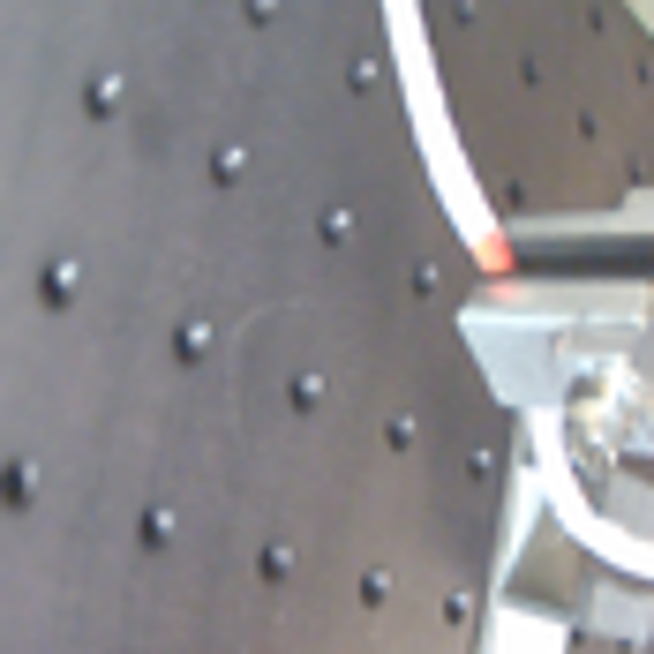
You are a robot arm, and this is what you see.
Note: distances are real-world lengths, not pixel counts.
Query: Please estimate how far the point at (372, 342) lies from the point at (93, 484).
Result: 6.0 centimetres
Query: Please report the distance between the lens and the point at (93, 199).
Result: 12.6 centimetres
Query: Tell me the distance from the viewpoint to the point at (372, 342).
Result: 15.9 centimetres
Query: How far does the camera sit from the point at (93, 484)?
Result: 12.6 centimetres
Query: What depth does the camera see the point at (63, 48) at?
Result: 12.3 centimetres
Query: Judging from the image, how far is the point at (18, 266) from the point at (93, 642)?
Result: 4.8 centimetres
Query: Tell me which of the point at (642, 514) and the point at (93, 642) is more distant from the lens.
Result: The point at (642, 514)
